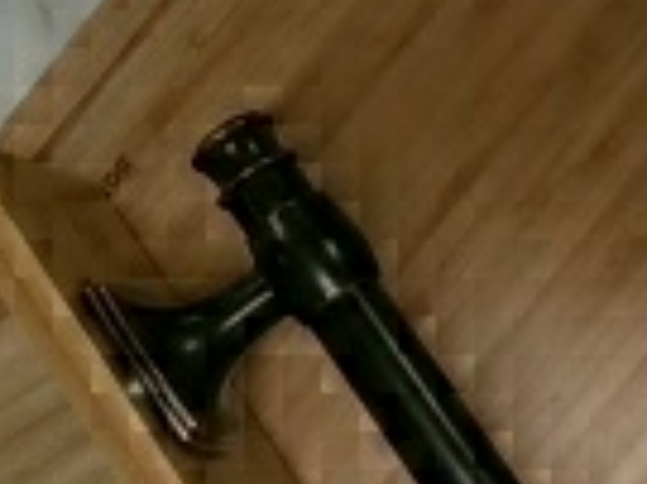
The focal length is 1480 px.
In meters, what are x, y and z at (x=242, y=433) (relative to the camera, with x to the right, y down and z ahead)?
(-0.023, 0.054, 0.432)

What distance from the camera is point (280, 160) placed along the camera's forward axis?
400 millimetres

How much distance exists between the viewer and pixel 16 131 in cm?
49.9

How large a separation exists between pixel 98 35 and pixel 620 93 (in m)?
0.173

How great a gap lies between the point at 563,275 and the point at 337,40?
10.5 centimetres

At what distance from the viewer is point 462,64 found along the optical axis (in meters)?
0.465

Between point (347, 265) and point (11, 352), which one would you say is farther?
point (11, 352)

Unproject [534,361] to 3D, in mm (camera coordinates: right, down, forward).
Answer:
(64, 37, 451)

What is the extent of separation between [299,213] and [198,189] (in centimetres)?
8.8

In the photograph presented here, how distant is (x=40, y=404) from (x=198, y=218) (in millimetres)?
72

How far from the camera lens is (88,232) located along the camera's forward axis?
43.3 cm

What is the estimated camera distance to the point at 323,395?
464mm

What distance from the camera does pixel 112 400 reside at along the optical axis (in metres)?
0.369

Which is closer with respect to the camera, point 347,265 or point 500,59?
point 347,265

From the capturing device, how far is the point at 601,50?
0.454 m

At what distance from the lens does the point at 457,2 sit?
467mm

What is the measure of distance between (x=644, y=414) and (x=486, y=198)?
8.2cm

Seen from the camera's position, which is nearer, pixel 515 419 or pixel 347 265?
pixel 347 265

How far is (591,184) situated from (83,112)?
167mm

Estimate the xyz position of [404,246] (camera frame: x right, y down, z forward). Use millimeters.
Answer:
(25, 2, 464)

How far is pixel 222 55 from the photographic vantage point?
1.590 feet
